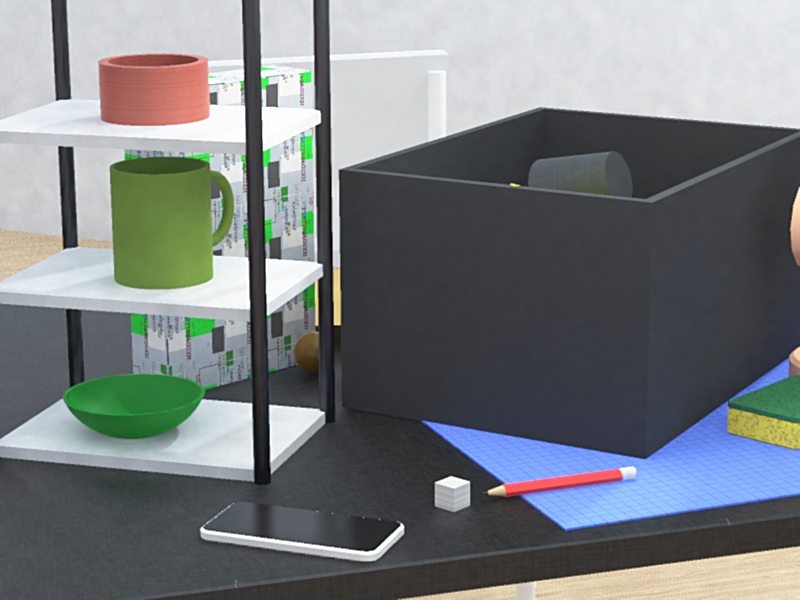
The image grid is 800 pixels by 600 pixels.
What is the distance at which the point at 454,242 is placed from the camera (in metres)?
1.73

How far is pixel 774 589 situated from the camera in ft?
10.44

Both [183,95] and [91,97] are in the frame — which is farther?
[91,97]

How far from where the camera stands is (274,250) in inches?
75.34

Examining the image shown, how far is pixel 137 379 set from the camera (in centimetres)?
178.6

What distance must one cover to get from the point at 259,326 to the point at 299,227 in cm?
35.0

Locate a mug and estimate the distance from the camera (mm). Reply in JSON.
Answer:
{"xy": [165, 221], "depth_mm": 1650}

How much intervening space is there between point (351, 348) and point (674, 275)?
0.31m

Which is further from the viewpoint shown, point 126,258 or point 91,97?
point 91,97

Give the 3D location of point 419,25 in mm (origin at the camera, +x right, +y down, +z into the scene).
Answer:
(49, -694, 5055)

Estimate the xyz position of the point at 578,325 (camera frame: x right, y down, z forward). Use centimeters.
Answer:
(15.0, 2.1, 168.2)

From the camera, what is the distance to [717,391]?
5.933ft

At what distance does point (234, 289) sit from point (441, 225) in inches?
7.62

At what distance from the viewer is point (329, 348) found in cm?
176.7

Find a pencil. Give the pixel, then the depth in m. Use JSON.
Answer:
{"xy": [564, 482], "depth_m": 1.604}

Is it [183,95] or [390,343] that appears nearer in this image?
[183,95]

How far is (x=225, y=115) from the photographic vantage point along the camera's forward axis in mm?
1693

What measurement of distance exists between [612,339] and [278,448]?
0.29 meters

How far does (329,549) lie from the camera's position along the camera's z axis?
147.1cm
